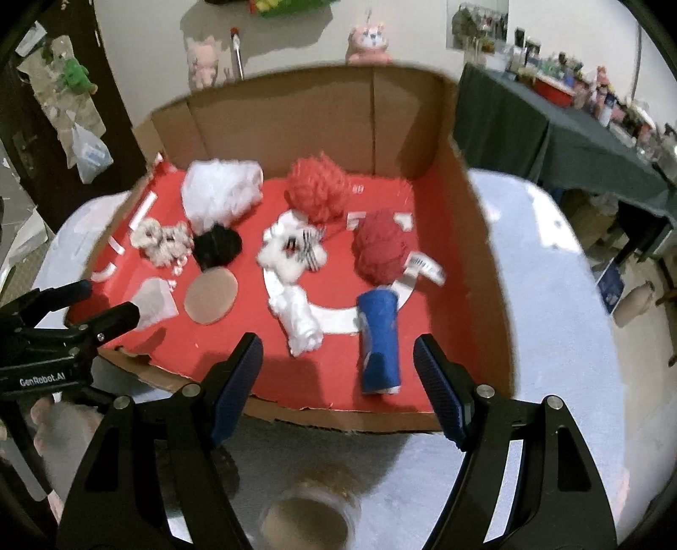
### Give me the direct distance from the blue roll at pixel (x=379, y=343) to the point at (x=486, y=84).
Around 100.8 cm

### Could you estimate how far the dark red knit ball at pixel (x=381, y=250) is from the camera?
Around 19.6 cm

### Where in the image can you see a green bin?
No green bin in this image

### Point to a white fluffy roll.
(x=301, y=320)

